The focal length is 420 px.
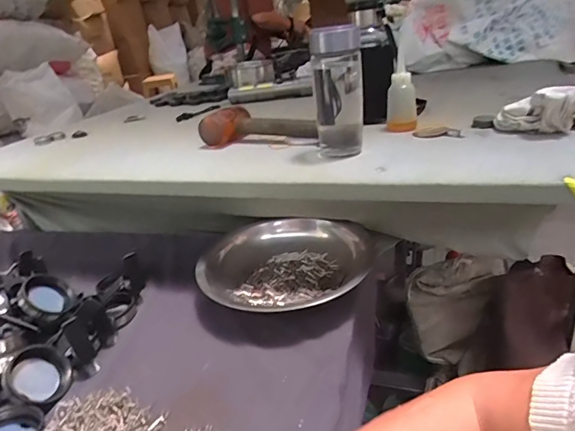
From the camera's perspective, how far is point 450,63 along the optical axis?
1.11 metres

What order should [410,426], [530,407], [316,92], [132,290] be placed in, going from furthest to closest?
[132,290] > [316,92] > [410,426] > [530,407]

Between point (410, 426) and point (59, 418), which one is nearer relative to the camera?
point (410, 426)

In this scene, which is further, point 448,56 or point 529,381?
point 448,56

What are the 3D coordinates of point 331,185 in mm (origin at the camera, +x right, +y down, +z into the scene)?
(56, -38, 531)

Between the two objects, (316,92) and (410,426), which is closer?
(410,426)

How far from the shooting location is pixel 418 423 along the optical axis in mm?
314

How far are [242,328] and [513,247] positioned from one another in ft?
1.41

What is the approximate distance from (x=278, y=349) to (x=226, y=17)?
45.21 inches

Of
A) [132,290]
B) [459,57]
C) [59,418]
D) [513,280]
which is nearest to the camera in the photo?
[59,418]

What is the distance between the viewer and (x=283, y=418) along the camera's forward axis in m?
0.44

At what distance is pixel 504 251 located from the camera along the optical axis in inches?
26.07

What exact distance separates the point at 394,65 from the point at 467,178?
0.968 ft

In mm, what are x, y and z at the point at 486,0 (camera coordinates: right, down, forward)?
(488, -530, 1038)

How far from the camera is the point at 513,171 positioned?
49.1 cm

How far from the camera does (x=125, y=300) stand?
0.65 metres

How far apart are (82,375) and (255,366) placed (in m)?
0.22

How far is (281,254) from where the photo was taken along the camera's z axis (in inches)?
28.14

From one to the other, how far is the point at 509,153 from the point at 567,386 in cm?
36.6

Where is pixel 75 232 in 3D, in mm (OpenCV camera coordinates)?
(-463, 38, 922)

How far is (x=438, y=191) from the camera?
0.49 metres

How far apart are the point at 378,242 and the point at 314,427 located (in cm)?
37.1

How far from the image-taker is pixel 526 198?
0.47 meters
